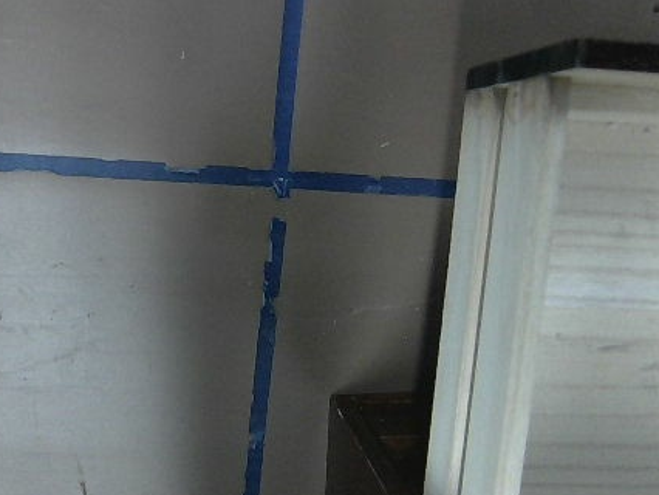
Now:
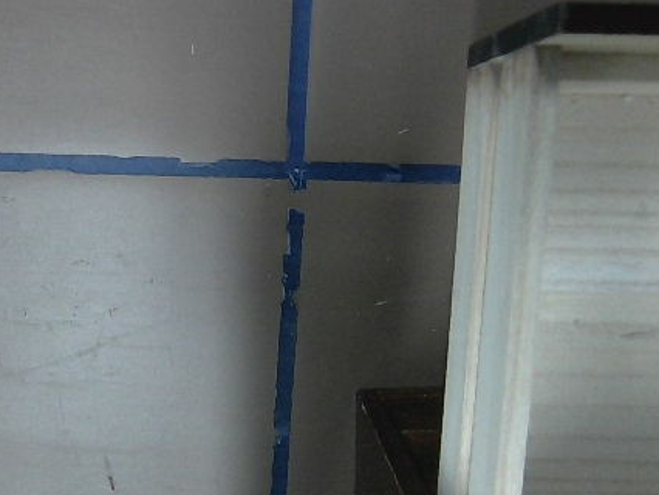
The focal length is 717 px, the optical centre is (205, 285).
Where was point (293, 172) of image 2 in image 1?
[277, 181]
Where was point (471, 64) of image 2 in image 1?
[470, 86]
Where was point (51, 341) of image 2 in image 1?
[27, 345]
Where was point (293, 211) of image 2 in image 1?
[275, 219]
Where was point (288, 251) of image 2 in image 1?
[269, 258]
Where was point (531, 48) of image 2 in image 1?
[543, 78]
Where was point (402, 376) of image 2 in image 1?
[375, 382]
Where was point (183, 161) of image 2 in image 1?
[168, 166]
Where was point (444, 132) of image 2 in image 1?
[423, 146]
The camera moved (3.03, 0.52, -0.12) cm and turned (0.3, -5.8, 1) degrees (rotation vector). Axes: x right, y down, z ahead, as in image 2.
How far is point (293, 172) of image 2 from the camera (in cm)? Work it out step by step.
Same point in image 1: (277, 181)
Lens distortion: small
Corrected for the turn = (277, 181) rotated by (-0.3, 5.8, -1) degrees = (349, 181)
Shift in x = 349 − 293 = 56 px
Pixels from centre = 349 − 205 = 144 px
Depth = (focal length × move right − pixels from centre × move ahead) / shift = (717 × 3.03 − 144 × (-0.12)) / 56 = (2172.51 − (-17.28)) / 56 = 2189.79 / 56 = 39.1 cm
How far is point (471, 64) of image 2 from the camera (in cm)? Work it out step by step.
Same point in image 1: (470, 86)
Lens distortion: small
Corrected for the turn = (470, 86) rotated by (-0.3, 5.8, -1) degrees = (552, 76)
Shift in x = 552 − 471 = 81 px
Pixels from centre = 552 − 205 = 347 px
Depth = (focal length × move right − pixels from centre × move ahead) / shift = (717 × 3.03 − 347 × (-0.12)) / 81 = (2172.51 − (-41.64)) / 81 = 2214.15 / 81 = 27.3 cm
